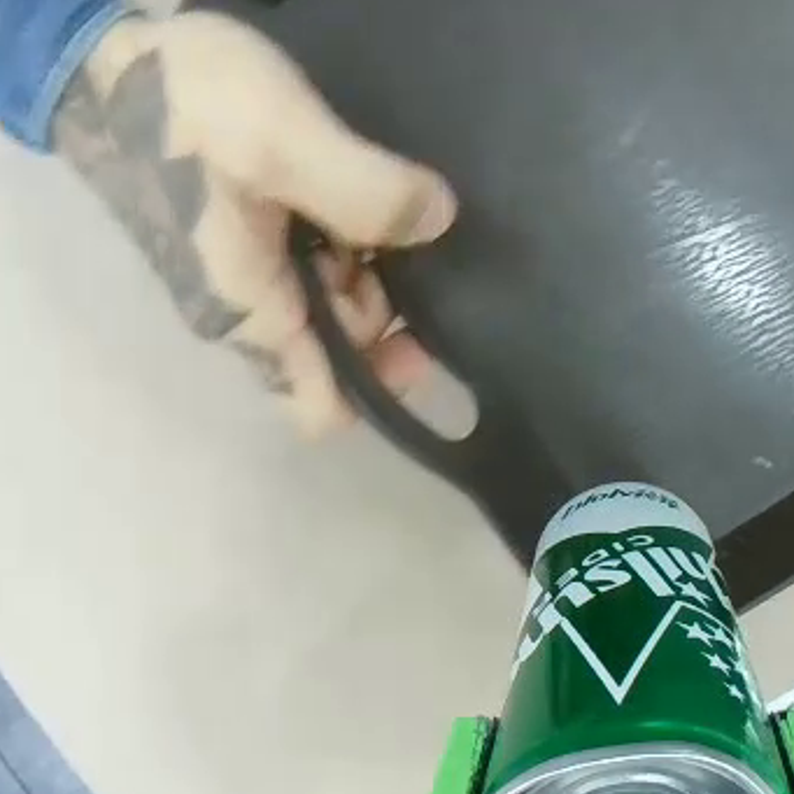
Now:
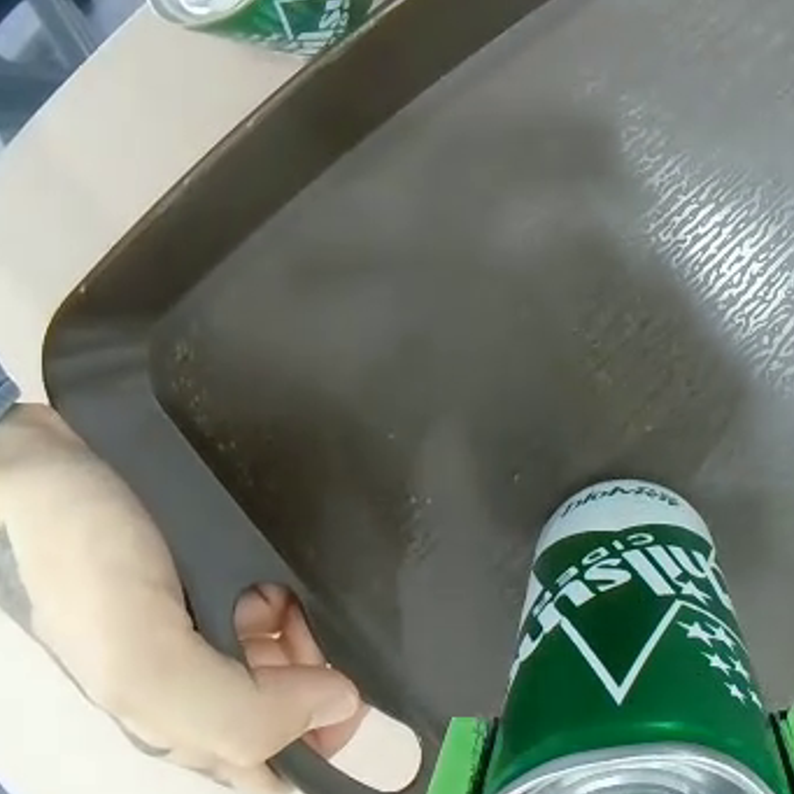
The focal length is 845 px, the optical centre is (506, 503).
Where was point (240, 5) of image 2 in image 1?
out of view
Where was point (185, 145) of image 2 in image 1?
out of view
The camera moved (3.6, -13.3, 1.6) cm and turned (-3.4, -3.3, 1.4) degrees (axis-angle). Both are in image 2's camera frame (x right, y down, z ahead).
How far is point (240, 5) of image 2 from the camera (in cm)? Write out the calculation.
Same point in image 1: out of view, so can't triangulate
Depth: about 22.6 cm
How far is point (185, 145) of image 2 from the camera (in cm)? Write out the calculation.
Same point in image 1: out of view, so can't triangulate
Depth: about 36.8 cm
